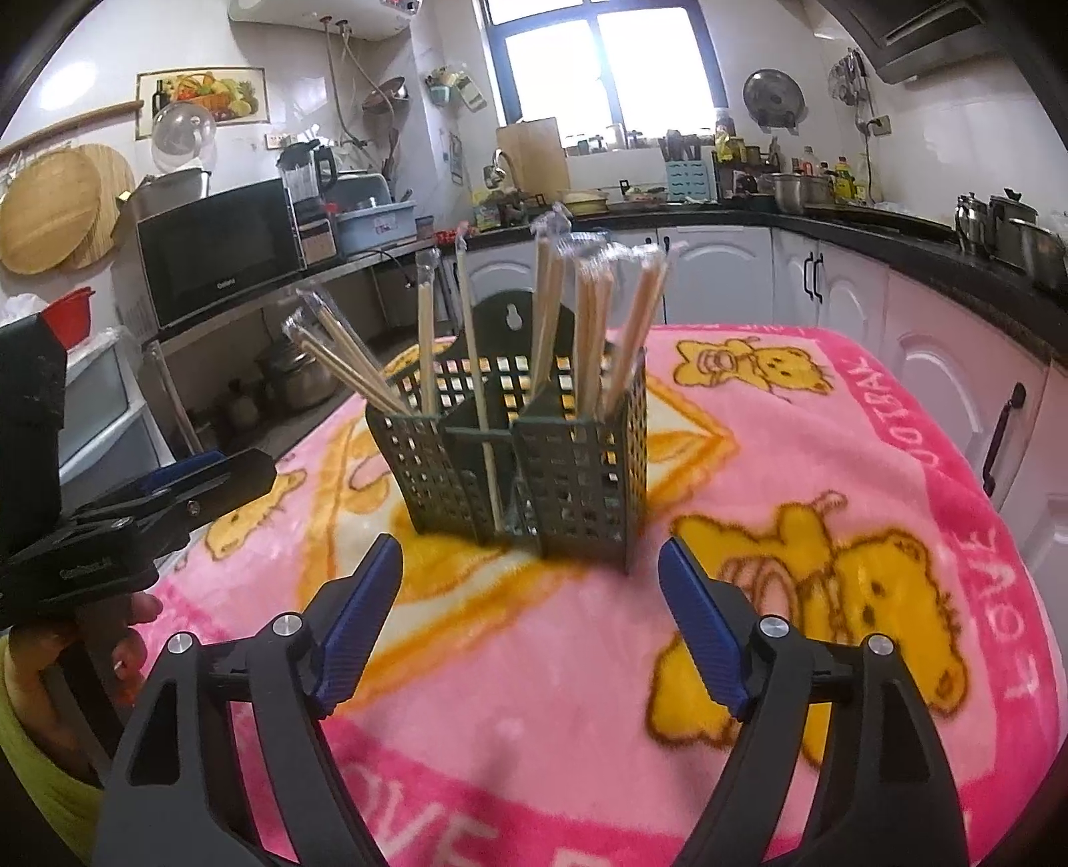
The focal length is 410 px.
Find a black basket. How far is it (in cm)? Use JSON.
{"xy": [569, 477], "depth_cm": 22.7}
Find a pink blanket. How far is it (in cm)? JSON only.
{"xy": [532, 715], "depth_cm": 17.4}
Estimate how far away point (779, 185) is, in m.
1.016
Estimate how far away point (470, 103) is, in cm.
155.2
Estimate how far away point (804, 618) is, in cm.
18.0
